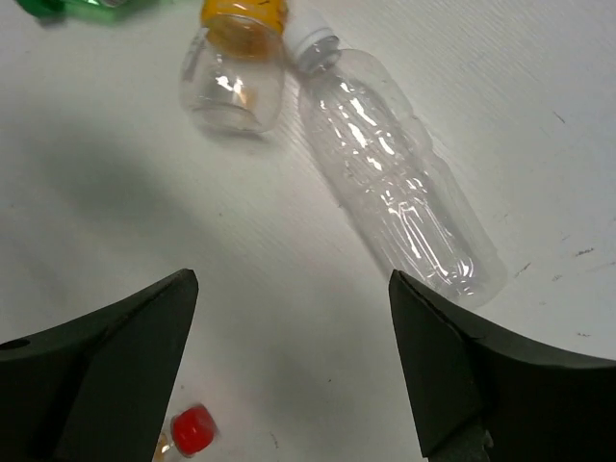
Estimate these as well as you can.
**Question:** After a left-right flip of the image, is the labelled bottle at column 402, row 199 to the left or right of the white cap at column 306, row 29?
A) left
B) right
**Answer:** A

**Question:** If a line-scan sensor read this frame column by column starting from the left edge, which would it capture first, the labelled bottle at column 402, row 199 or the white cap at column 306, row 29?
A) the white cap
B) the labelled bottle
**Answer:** A

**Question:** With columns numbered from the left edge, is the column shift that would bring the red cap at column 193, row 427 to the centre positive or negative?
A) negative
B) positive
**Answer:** B

